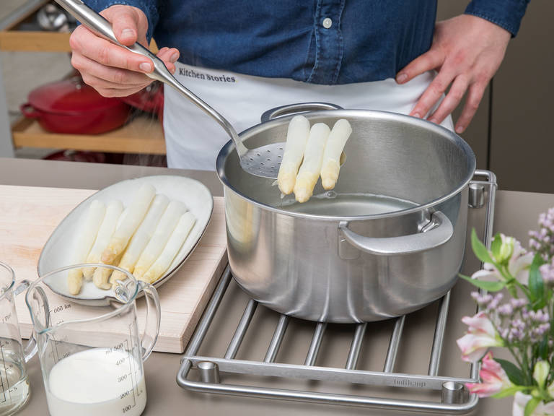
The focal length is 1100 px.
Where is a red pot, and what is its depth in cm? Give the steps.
Location: (74, 108)
Opposite edges: (24, 104), (128, 115)
Apparent size = sqrt((128 - 24)**2 + (115 - 104)**2) = 105 px
Physical size ~ 20.3 cm
Depth = focal length * physical size / apparent size = 1100 * 20.3 / 105 = 212.7 cm
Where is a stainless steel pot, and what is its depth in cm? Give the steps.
Location: (353, 220)
Opposite edges: (229, 253), (465, 190)
Apparent size = sqrt((465 - 229)**2 + (253 - 190)**2) = 244 px
Physical size ~ 22.6 cm
Depth = focal length * physical size / apparent size = 1100 * 22.6 / 244 = 101.9 cm
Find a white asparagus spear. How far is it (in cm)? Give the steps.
Location: (84, 243)
Opposite edges: (70, 292), (97, 200)
Apparent size = sqrt((97 - 70)**2 + (292 - 200)**2) = 96 px
Physical size ~ 10.0 cm
Depth = focal length * physical size / apparent size = 1100 * 10.0 / 96 = 114.6 cm
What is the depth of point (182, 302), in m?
1.086
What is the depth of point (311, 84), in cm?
140.9
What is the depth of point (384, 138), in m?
1.162
